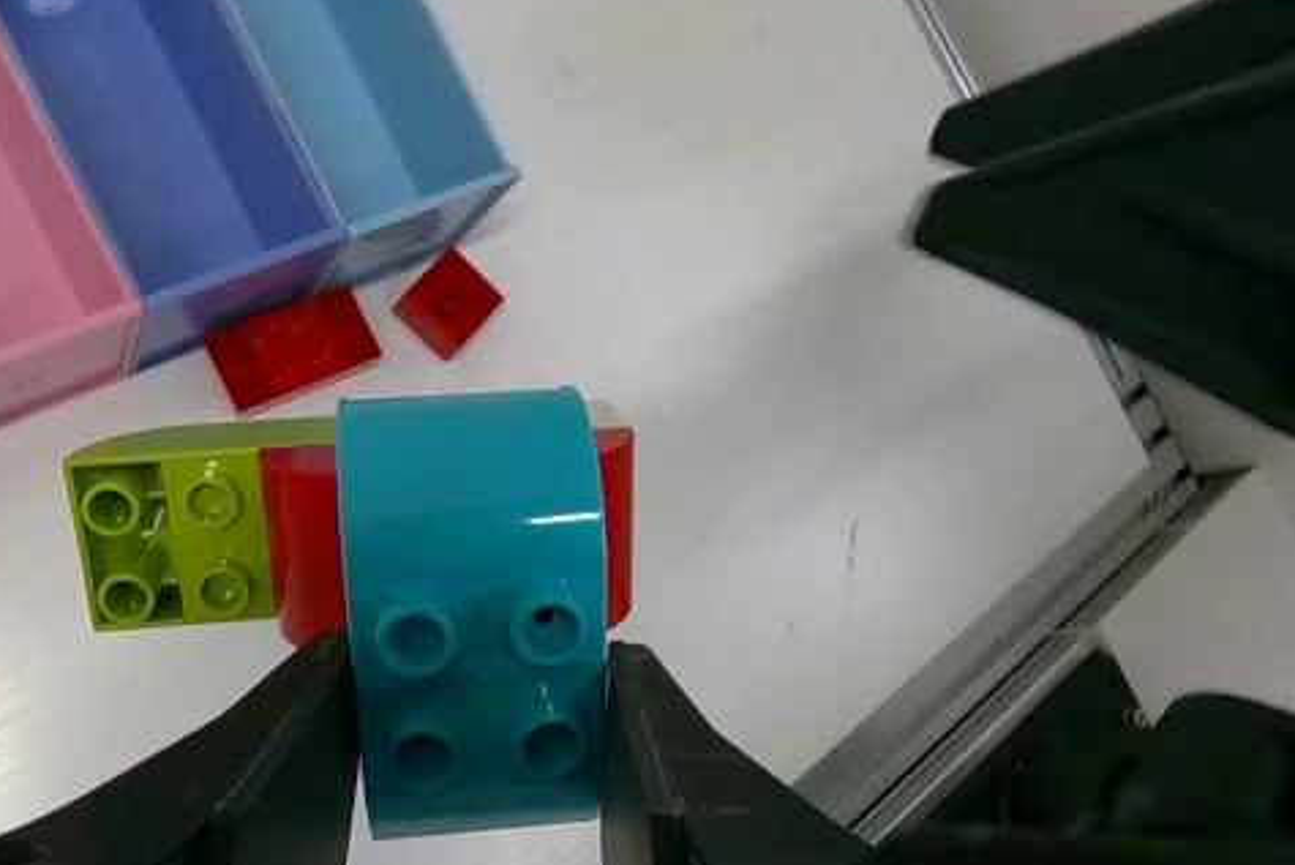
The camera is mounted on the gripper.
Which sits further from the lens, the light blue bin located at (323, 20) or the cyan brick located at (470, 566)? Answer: Probably the light blue bin.
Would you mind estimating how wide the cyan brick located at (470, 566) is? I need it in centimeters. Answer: Close to 3.1 cm.
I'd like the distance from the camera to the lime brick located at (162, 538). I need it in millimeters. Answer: I'd estimate 165 mm.
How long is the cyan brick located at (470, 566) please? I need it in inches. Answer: 2.2 in end to end.
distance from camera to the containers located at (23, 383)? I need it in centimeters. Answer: About 34.7 cm from the camera.
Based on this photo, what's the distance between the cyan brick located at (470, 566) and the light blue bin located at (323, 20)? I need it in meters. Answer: 0.399 m or so.
